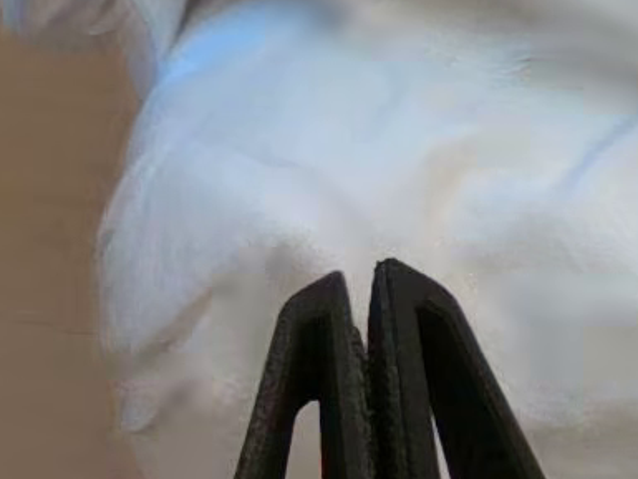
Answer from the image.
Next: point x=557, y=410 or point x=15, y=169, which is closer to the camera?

point x=557, y=410

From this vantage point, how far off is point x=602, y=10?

0.375 m

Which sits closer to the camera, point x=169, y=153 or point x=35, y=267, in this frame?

point x=169, y=153

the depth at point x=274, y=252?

0.365 m

